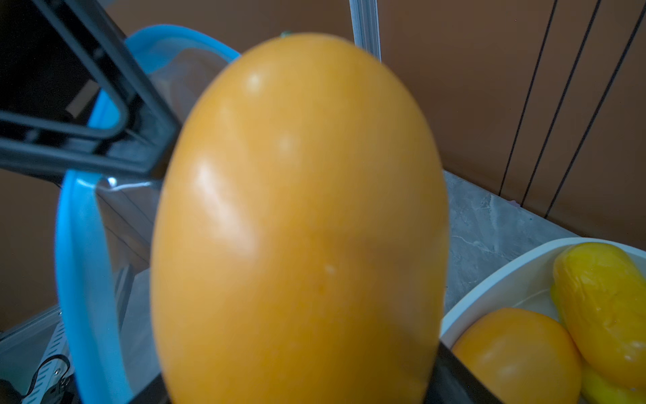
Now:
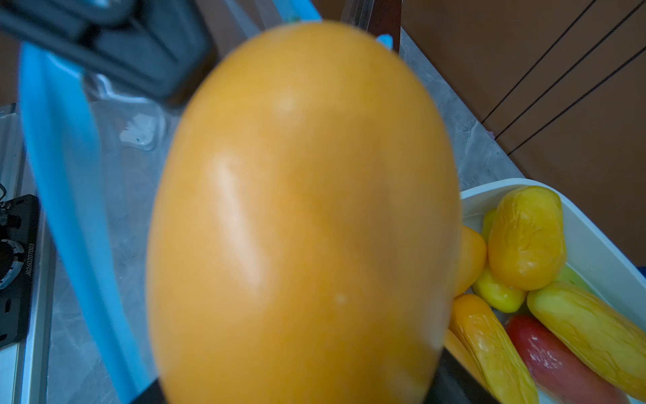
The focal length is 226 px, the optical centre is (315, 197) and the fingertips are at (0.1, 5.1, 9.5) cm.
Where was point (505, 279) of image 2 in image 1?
[617, 376]
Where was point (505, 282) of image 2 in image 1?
[621, 382]
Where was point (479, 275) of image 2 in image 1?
[582, 378]
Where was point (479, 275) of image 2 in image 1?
[582, 377]
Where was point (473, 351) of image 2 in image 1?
out of view
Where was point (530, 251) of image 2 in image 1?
[621, 327]
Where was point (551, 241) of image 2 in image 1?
[641, 305]
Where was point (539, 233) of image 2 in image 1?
[618, 298]
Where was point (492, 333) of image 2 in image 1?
out of view
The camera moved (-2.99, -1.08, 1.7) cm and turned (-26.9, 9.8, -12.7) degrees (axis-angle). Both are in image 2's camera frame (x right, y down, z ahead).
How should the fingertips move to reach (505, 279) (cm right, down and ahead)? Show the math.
Match in image 1: (617, 376)
Lens distortion: small, but non-square pixels can throw off triangulation
Depth ≈ 23.5 cm
Right of the camera ≈ 19.8 cm
Down from the camera ≈ 8.0 cm
Offset = (right, down, depth) - fingertips = (19.8, 8.0, 23.5) - (0.1, 5.1, 9.5) = (19.7, 2.9, 14.0) cm
Between the fingers? no
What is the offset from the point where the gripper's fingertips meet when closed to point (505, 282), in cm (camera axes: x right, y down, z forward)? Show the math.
Match in image 1: (621, 382)
Lens distortion: small, but non-square pixels can throw off triangulation
Depth ≈ 23.7 cm
Right of the camera ≈ 19.9 cm
Down from the camera ≈ 8.4 cm
Offset = (right, down, depth) - fingertips = (19.9, 8.4, 23.7) - (0.1, 5.1, 9.5) = (19.8, 3.3, 14.2) cm
Between the fingers? no
